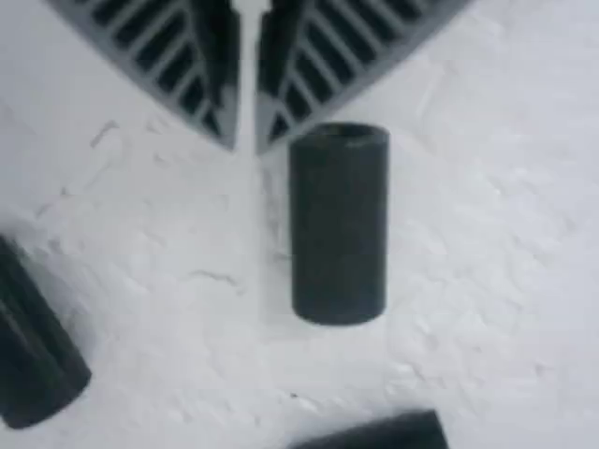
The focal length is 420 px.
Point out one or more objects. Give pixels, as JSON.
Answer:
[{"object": "black cylindrical sleeve", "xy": [339, 220]}]

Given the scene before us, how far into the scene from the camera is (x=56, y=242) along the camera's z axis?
0.210m

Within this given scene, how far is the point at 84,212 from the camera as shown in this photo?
211 millimetres
